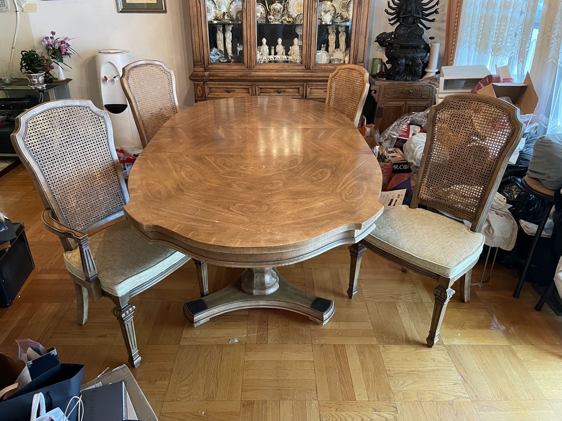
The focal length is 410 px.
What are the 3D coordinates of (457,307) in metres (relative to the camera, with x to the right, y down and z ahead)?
(0.86, 0.48, 2.01)

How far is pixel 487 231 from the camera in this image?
83.3 inches

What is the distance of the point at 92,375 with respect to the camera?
1648 mm

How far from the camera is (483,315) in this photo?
1.97 metres

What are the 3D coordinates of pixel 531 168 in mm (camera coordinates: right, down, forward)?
(1151, -194, 1894)

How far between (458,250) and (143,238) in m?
1.21

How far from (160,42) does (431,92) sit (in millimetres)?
2382

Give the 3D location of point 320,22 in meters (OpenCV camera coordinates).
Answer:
(0.32, -1.52, 3.32)

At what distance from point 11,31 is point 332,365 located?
394 centimetres

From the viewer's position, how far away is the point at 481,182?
174cm

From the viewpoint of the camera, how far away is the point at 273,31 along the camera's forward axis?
11.0 ft

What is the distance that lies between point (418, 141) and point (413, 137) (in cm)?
7

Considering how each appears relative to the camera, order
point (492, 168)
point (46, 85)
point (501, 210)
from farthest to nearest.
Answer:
point (46, 85), point (501, 210), point (492, 168)

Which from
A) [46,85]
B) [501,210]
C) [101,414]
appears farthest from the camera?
[46,85]

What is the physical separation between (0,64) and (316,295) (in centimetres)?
366

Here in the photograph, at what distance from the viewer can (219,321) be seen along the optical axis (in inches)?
75.2

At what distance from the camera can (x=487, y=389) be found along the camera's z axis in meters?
1.60

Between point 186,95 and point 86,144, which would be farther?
point 186,95

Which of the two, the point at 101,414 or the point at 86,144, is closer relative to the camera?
the point at 101,414

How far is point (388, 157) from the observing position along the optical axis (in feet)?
9.09

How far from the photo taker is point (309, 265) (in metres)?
2.34

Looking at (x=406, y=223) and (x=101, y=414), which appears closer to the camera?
(x=101, y=414)

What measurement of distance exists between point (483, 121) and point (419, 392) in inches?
43.9
